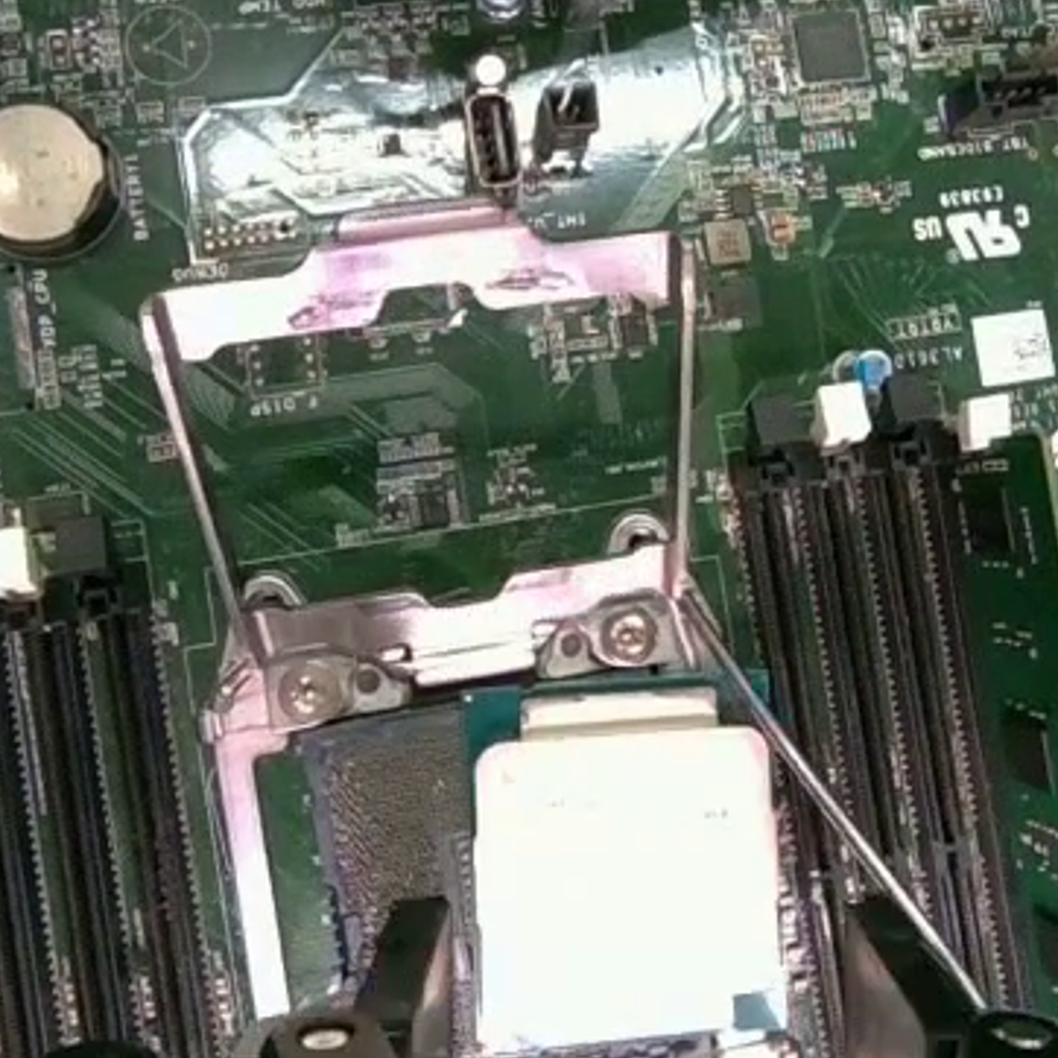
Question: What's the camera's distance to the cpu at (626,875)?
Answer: 6.5 inches

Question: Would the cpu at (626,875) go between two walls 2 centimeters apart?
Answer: No

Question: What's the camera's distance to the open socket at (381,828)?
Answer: 6.6 inches

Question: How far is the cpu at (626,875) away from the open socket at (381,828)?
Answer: 1.4 inches

